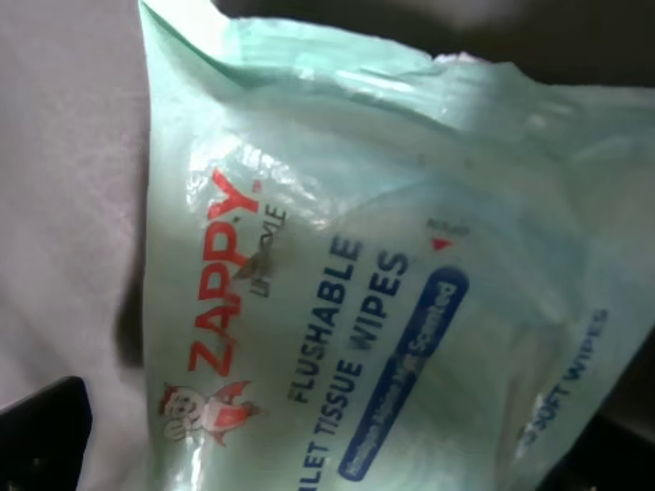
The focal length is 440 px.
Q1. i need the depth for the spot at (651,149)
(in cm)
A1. 7.4 cm

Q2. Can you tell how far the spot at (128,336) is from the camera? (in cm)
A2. 9.8 cm

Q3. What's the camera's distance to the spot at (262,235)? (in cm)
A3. 7.4 cm

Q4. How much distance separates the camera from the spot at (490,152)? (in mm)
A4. 74 mm

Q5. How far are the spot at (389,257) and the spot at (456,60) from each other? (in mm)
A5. 33 mm

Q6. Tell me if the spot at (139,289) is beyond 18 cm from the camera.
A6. no

